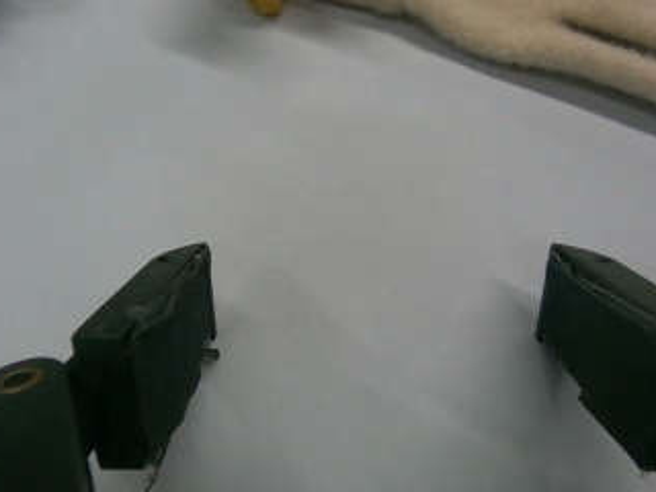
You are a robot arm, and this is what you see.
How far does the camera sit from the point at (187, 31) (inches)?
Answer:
6.5 inches
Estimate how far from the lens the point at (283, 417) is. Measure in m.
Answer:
0.100 meters
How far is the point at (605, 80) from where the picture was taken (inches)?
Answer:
5.6 inches
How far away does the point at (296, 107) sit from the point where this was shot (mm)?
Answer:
146 millimeters
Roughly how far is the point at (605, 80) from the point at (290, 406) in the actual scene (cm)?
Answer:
14.0 centimeters
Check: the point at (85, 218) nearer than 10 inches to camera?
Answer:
Yes
